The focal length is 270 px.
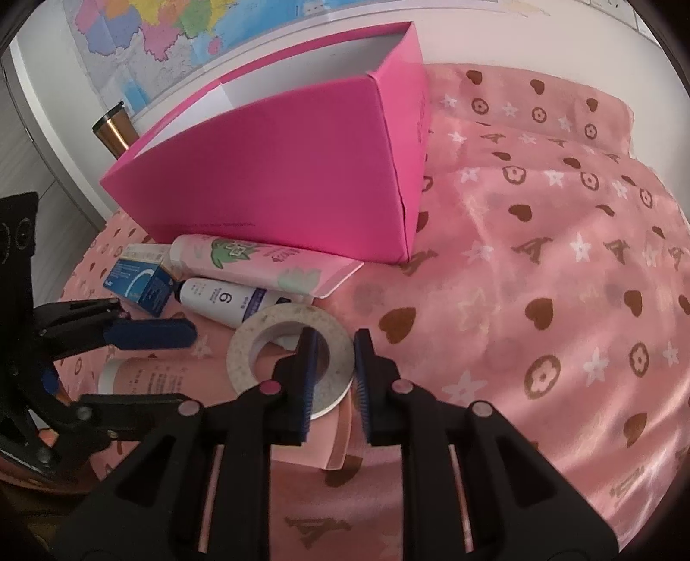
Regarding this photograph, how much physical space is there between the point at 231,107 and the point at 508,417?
0.469 metres

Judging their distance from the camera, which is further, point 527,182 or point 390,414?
point 527,182

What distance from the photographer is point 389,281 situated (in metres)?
0.146

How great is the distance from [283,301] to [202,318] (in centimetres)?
7.2

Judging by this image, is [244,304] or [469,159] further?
[469,159]

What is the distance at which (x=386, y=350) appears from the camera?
0.408ft

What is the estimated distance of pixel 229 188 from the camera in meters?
0.139

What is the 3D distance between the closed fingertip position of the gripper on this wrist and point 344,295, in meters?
0.031

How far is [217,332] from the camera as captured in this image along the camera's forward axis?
162 millimetres

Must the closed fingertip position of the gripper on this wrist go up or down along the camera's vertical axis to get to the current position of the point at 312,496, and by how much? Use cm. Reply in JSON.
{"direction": "down", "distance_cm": 6.5}

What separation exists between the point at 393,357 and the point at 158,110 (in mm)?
659

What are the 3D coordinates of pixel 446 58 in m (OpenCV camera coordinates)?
(0.135, -0.256, 0.222)

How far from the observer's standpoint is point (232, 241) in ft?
0.537

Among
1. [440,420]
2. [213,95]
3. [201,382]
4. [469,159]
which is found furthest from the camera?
[213,95]

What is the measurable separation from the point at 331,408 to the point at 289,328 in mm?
46

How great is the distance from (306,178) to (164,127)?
10.75 inches

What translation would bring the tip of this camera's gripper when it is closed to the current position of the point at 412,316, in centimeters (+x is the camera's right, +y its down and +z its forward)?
(3.8, -1.4, 0.0)

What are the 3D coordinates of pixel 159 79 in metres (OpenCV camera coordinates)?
(-0.359, -0.394, 0.346)

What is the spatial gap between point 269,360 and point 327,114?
0.119 m

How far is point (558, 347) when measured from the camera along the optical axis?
3.67 inches

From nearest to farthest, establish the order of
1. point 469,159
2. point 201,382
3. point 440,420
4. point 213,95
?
1. point 440,420
2. point 201,382
3. point 469,159
4. point 213,95

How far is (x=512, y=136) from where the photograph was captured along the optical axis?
0.199m

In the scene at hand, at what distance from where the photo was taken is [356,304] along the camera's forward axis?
0.472 feet

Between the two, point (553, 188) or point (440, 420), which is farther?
point (553, 188)

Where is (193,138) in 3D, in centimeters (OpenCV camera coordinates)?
(-7.1, -6.8, 10.9)

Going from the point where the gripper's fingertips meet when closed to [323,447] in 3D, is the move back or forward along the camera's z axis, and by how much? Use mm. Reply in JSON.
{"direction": "back", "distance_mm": 29}

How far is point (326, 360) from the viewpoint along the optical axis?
0.116 metres
